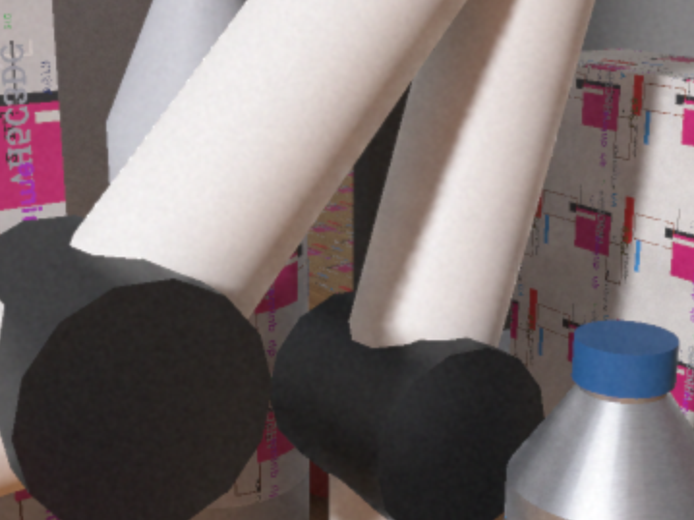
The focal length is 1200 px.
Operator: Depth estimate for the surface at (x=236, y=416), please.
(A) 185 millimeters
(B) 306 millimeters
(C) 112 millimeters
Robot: (B)
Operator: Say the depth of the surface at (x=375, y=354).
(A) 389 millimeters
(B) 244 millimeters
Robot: (A)
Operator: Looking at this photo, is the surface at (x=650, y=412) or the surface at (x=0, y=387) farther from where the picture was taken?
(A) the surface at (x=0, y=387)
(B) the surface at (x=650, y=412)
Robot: (B)
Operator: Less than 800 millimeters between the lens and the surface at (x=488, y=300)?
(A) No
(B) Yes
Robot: (B)
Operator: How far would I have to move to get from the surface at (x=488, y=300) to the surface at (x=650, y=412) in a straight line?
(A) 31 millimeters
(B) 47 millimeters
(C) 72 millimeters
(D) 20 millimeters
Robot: (C)
